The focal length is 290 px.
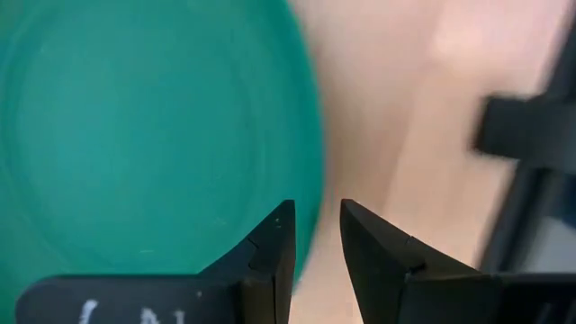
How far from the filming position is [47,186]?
0.167 m

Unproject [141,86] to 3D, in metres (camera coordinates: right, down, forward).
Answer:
(-0.077, -0.041, 0.151)

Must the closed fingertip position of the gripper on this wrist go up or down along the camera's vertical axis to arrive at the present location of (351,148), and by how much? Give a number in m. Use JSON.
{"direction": "up", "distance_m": 0.027}

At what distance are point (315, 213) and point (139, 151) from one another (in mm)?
99

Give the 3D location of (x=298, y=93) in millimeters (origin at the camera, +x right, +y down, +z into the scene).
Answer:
(4, -35, 141)

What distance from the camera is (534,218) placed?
12.7 centimetres

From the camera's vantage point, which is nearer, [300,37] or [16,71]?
[300,37]

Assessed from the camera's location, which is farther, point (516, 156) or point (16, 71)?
point (16, 71)

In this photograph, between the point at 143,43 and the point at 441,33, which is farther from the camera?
the point at 143,43

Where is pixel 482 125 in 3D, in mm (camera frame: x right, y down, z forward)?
(83, -17, 125)

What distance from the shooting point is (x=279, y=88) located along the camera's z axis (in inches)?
5.58

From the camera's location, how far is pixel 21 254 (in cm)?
17.5

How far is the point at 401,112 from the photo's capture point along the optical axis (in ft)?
0.438

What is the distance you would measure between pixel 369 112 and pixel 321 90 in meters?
0.025

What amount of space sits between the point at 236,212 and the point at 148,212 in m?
0.050

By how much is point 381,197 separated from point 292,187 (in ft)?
0.143

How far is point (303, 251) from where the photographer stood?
5.96 inches

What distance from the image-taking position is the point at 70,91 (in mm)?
157

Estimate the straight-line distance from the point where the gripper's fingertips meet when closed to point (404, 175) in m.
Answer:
0.053

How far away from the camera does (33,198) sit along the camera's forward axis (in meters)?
0.169

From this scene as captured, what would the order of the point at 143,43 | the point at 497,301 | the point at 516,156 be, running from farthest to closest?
1. the point at 143,43
2. the point at 516,156
3. the point at 497,301

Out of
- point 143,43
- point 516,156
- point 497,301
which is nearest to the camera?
point 497,301

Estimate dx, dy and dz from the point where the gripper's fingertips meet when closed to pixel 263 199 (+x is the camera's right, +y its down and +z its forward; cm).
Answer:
(-2.4, -0.1, 3.9)

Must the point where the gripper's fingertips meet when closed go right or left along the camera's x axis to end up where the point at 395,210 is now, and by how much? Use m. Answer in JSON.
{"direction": "right", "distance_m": 0.041}

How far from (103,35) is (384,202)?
6.58 inches

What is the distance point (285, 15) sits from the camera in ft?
0.451

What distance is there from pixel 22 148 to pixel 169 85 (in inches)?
3.91
